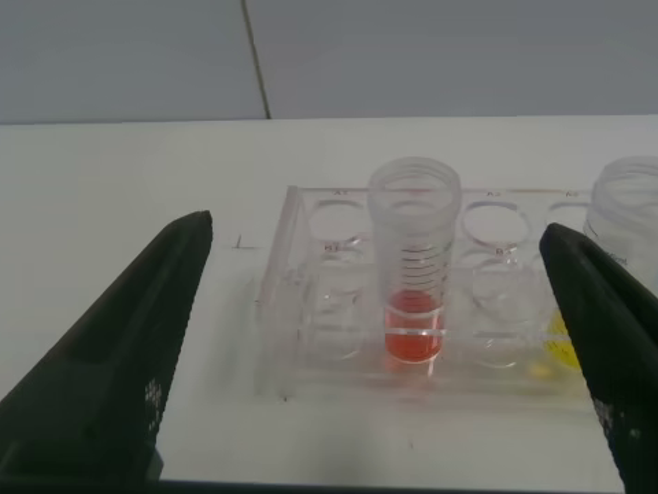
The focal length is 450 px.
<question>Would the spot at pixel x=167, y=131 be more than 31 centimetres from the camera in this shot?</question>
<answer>Yes.</answer>
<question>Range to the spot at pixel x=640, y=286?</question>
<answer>The spot at pixel x=640, y=286 sits about 9.0 centimetres away.</answer>
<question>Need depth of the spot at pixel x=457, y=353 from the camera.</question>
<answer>Maybe 22.9 centimetres.</answer>
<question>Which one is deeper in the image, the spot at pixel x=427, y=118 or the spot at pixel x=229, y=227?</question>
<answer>The spot at pixel x=427, y=118, it's more distant.</answer>
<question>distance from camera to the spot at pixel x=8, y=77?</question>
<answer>Maybe 40.3 centimetres.</answer>
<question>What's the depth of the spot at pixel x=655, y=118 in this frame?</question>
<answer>35.7 centimetres from the camera.</answer>
